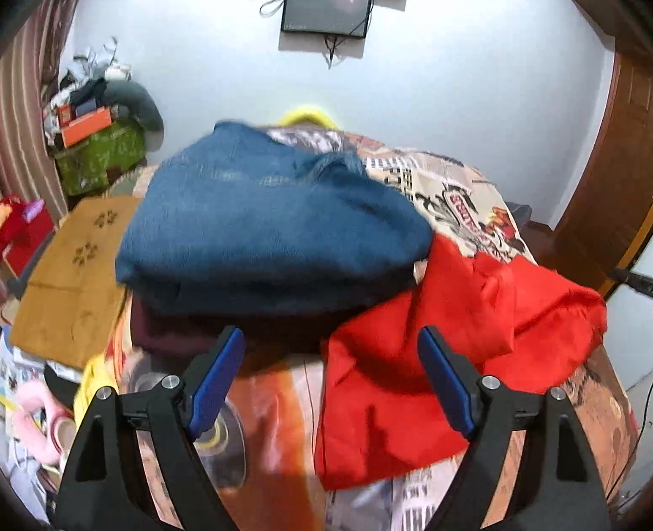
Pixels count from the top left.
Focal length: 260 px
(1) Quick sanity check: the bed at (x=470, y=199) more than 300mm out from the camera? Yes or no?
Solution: Yes.
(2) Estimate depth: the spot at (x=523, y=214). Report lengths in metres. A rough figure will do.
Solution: Somewhere near 1.25m.
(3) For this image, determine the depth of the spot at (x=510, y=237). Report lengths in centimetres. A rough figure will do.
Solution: Approximately 53cm.
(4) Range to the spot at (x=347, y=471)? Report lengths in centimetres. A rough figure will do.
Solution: The spot at (x=347, y=471) sits about 16cm away.
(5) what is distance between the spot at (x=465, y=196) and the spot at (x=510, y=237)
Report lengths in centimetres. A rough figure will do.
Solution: Straight line: 16cm.
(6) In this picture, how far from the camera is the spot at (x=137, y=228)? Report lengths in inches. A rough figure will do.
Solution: That's 5in.
